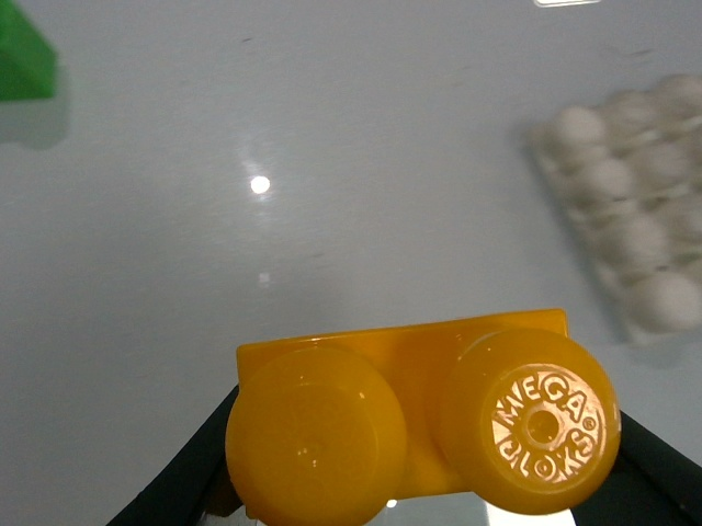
(1) i need the depth for the point at (643, 26)
(Unit: inches)
Solution: 10.7 in
(2) Is the point at (653, 113) farther from the camera than the yellow block at (418, 427), or is it the other way around?
Solution: The point at (653, 113)
(3) how far is the point at (643, 26) from the yellow block at (418, 427) in real life
(Unit: inches)
Solution: 12.5 in
(4) What distance separates the point at (607, 363) from the point at (579, 228) in inches?
Solution: 2.7 in
(5) The point at (478, 38) is it farther from camera than the point at (607, 363)? Answer yes or no.
Solution: Yes
(6) What's the depth to the point at (579, 228) in inches?
Solution: 8.9 in
(7) Distance of the point at (409, 317) from the lens in inches?
Solution: 8.5 in
